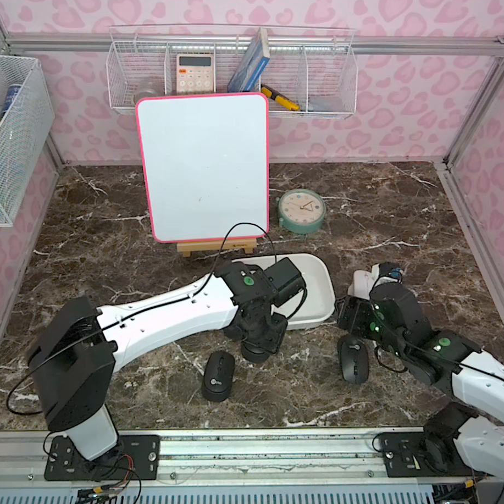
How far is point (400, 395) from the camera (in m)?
0.821
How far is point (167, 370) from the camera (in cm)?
85.5
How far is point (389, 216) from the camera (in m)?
1.106
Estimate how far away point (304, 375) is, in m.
0.847
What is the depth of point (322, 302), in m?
0.936
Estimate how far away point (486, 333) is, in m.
0.897
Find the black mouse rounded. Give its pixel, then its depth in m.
(355, 350), 0.849 m
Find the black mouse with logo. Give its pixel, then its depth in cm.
(221, 366), 83.9 cm
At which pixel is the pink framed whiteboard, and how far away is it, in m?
(197, 195), 0.942 m
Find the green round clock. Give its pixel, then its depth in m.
(301, 211), 1.080 m
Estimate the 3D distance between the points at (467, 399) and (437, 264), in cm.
49.6
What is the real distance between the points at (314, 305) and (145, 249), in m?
0.437
